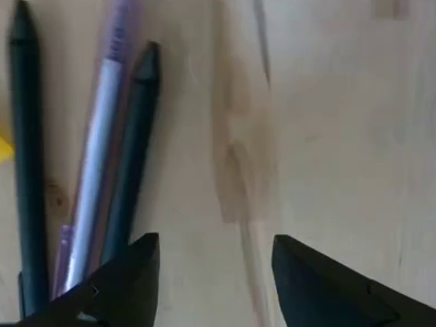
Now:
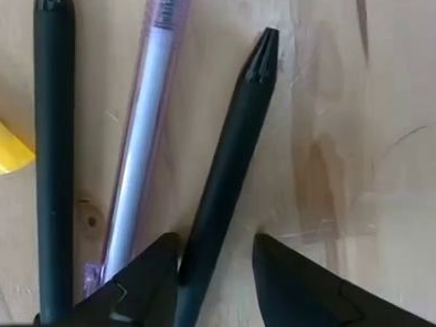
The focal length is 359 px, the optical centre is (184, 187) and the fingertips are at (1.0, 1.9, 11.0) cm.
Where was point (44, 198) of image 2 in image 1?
[21, 185]
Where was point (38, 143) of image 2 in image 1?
[15, 143]
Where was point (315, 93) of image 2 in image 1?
[229, 110]
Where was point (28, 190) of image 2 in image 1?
[8, 179]
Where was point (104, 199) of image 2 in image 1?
[68, 186]
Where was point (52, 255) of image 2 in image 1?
[29, 228]
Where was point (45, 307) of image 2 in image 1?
[26, 267]
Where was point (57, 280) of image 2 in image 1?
[34, 246]
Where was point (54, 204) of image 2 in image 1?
[29, 191]
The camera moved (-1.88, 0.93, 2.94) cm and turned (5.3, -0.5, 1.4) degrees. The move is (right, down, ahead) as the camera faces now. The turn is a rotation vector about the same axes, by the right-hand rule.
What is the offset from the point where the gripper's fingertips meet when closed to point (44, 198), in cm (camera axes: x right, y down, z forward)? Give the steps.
Match in image 1: (21, 185)
Lens distortion: small
Without the rotation = (21, 185) rotated by (-5.3, 0.5, -1.4) degrees = (24, 222)
Disparity in y = 222 - 198 = 24 px
Pixels from centre = 222 - 187 = 35 px
Depth = (focal length * move down - pixels from centre * move ahead) / disparity = (359 * 0.93 - 35 * 2.94) / 24 = (333.87 - 102.9) / 24 = 230.97 / 24 = 9.6 cm
Right of the camera = (x - centre x) * depth / focal length = (44 - 184) * 9.6 / 359 = -3.7 cm
Down from the camera = (y - centre y) * depth / focal length = (198 - 187) * 9.6 / 359 = 0.3 cm
From the fingertips = (right, down, depth) - fingertips = (-3.7, 0.3, 9.6) - (1.0, 1.9, 11.0) = (-4.7, -1.6, -1.4) cm
Is that point where the fingertips would close? no
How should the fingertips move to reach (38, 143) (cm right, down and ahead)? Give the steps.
Match in image 1: (15, 143)
Lens distortion: small
Without the rotation = (15, 143) rotated by (-5.3, 0.5, -1.4) degrees = (19, 181)
Disparity in y = 181 - 143 = 38 px
Pixels from centre = 181 - 187 = -6 px
Depth = (focal length * move down - pixels from centre * move ahead) / disparity = (359 * 0.93 - (-6) * 2.94) / 38 = (333.87 - (-17.64)) / 38 = 351.51 / 38 = 9.3 cm
Right of the camera = (x - centre x) * depth / focal length = (38 - 184) * 9.3 / 359 = -3.8 cm
Down from the camera = (y - centre y) * depth / focal length = (143 - 187) * 9.3 / 359 = -1.1 cm
From the fingertips = (right, down, depth) - fingertips = (-3.8, -1.1, 9.3) - (1.0, 1.9, 11.0) = (-4.8, -3.0, -1.7) cm
Is that point where the fingertips would close? no
